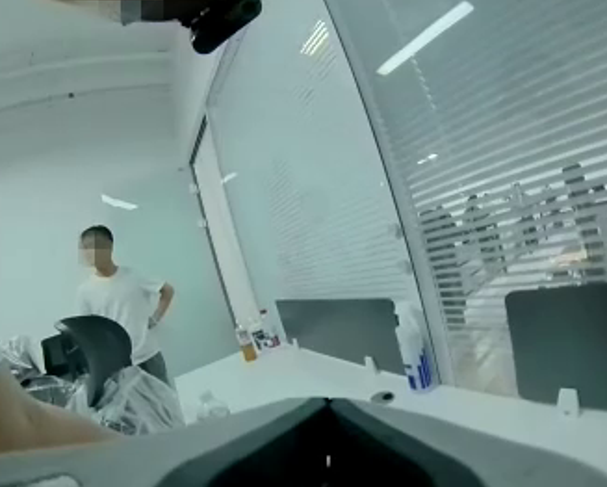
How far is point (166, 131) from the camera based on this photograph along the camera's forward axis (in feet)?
7.77

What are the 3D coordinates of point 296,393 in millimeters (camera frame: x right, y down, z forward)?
(-31, 495, 866)

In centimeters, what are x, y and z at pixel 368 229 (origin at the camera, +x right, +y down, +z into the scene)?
(17.6, -3.9, 74.8)

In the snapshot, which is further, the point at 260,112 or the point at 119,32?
the point at 119,32

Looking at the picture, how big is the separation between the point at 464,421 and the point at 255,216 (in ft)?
3.93

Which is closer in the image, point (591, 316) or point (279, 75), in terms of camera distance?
point (591, 316)

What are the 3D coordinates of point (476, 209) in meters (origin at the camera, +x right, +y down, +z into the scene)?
(0.330, -0.069, 0.480)

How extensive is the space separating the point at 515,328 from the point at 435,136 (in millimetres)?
410

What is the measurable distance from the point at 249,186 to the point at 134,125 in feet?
5.67

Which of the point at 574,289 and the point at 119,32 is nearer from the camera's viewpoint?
the point at 574,289

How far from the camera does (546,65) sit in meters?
0.31

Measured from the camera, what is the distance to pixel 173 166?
2365 mm

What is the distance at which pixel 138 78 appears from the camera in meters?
2.22

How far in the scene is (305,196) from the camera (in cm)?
97.2

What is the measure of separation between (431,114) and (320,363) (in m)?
0.93

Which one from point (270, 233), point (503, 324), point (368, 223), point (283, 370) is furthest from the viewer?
point (270, 233)

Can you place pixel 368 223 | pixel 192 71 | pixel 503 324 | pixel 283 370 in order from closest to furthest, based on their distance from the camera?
pixel 503 324 → pixel 368 223 → pixel 283 370 → pixel 192 71

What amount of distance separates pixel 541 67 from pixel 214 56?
1572mm

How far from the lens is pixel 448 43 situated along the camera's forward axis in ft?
1.44

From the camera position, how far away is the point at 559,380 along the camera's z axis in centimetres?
35.4

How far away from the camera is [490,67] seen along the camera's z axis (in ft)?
1.27

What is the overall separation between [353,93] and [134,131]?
7.758ft

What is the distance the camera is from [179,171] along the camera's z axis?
2.38 m
